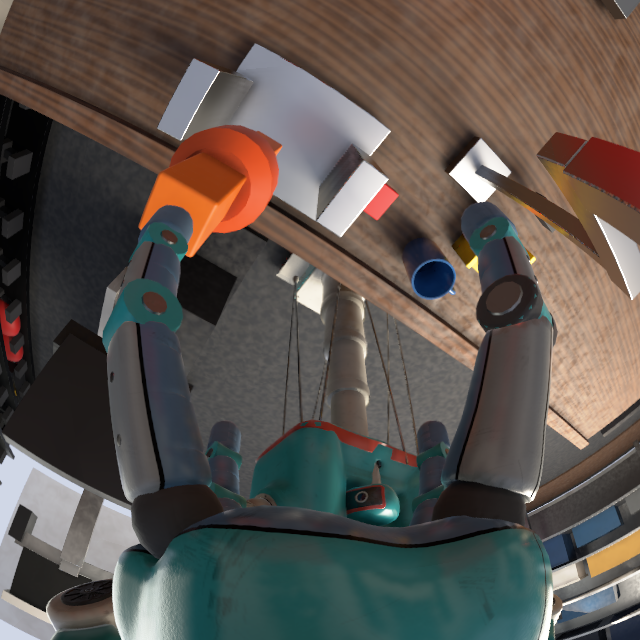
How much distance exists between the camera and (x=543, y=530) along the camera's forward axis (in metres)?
4.128

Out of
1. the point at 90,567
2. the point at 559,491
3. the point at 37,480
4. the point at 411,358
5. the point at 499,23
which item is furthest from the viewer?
the point at 37,480

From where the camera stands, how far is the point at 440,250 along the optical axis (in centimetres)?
61.3

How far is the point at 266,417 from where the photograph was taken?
250.2 centimetres

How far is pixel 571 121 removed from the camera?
0.453m

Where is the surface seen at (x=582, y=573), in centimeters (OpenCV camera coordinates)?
(418.4, 404.1, 277.1)

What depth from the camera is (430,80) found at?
0.454 metres

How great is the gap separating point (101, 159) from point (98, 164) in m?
0.036

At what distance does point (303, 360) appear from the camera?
2.099 m

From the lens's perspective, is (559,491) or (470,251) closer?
(470,251)

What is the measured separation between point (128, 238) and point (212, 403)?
142.8cm

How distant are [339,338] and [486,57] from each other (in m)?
0.858

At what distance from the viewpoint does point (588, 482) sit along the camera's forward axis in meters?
3.972

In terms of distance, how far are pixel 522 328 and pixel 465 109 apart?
633 mm

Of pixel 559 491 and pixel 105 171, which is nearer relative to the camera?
pixel 105 171

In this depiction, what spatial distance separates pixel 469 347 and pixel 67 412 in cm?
105.8

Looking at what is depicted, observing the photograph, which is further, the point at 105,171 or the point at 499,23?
the point at 105,171

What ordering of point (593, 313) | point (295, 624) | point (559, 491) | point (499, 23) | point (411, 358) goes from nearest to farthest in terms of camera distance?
1. point (295, 624)
2. point (499, 23)
3. point (593, 313)
4. point (411, 358)
5. point (559, 491)

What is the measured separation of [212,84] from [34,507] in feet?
25.636

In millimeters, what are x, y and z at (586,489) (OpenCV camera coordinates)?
(4797, 3051, 3857)

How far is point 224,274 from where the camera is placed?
1541 mm

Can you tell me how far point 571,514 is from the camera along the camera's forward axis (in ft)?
12.597

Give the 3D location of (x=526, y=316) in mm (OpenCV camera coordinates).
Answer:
(39, -1, 53)
